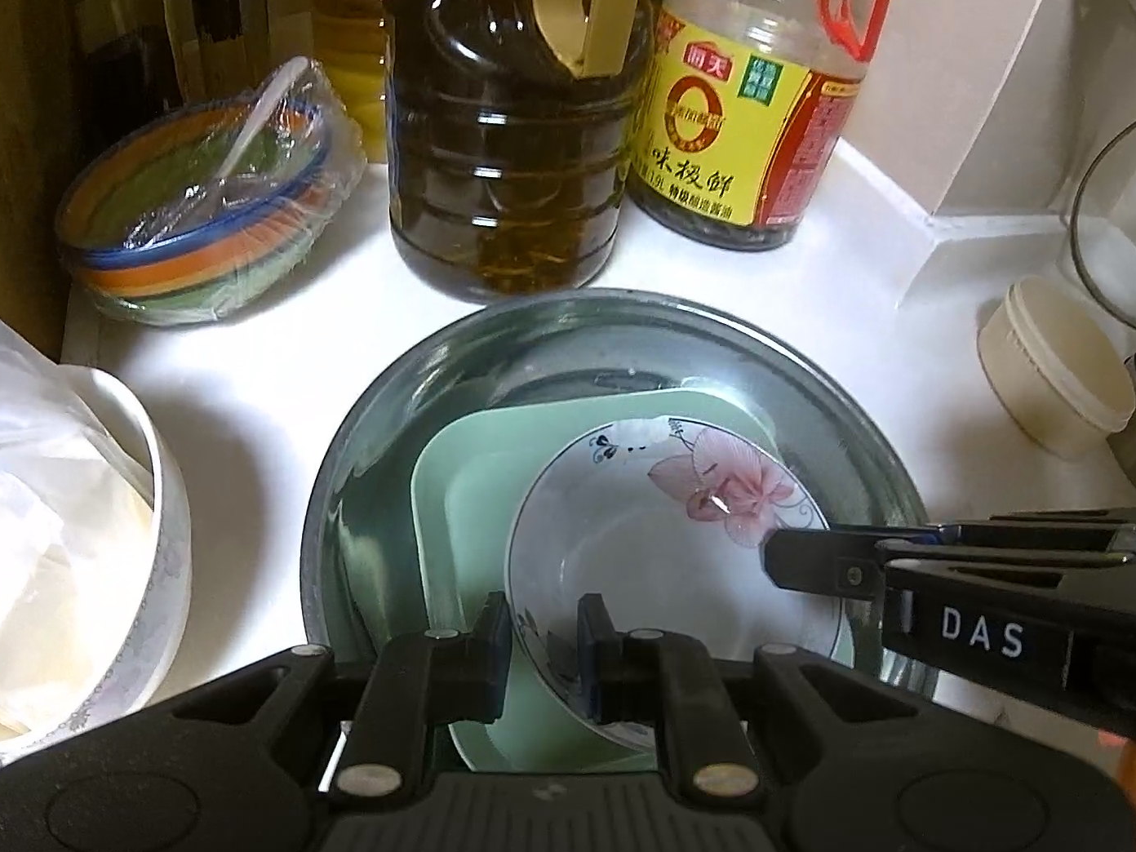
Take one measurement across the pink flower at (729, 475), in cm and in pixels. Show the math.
Physical span ≈ 2.9 cm
Endpoints: (697, 520), (751, 445)
Span in the image = √((751 − 697)² + (520 − 445)²) = 92 px
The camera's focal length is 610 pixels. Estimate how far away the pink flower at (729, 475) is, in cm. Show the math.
Distance = focal length × physical span / span in the image = 610 × 2.9 / 92 = 19.2 cm
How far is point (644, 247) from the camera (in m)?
0.31
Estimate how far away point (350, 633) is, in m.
0.16
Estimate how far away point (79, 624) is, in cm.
11.4
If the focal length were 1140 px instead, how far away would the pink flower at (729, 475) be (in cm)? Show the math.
Distance = focal length × physical span / span in the image = 1140 × 2.9 / 92 = 35.9 cm
